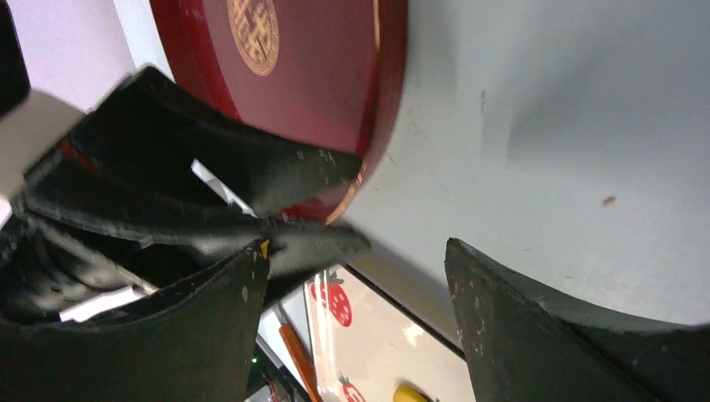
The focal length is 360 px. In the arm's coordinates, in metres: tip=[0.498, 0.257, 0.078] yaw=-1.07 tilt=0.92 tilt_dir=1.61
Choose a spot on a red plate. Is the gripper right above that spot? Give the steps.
Red plate: at (291, 63)
Where the gripper would land: (443, 200)
Offset right in the image ≈ -0.125 m
Offset up in the image ≈ 0.051 m
Image right, in the arm's axes = (cos(yaw), sin(yaw)) = (cos(-1.07), sin(-1.07)) = (0.480, -0.877)
Image up, in the arm's axes = (-sin(yaw), cos(yaw)) = (0.877, 0.480)
Move = offset right × image right + offset up × image up = -0.125 × (0.480, -0.877) + 0.051 × (0.877, 0.480) = (-0.015, 0.134) m
Target = tip + move = (0.498, 0.257) + (-0.015, 0.134) = (0.483, 0.391) m
Length of the move = √((-0.015)² + 0.134²) = 0.135 m
Lined up (within 0.02 m)? 0.135 ≥ 0.02, so no
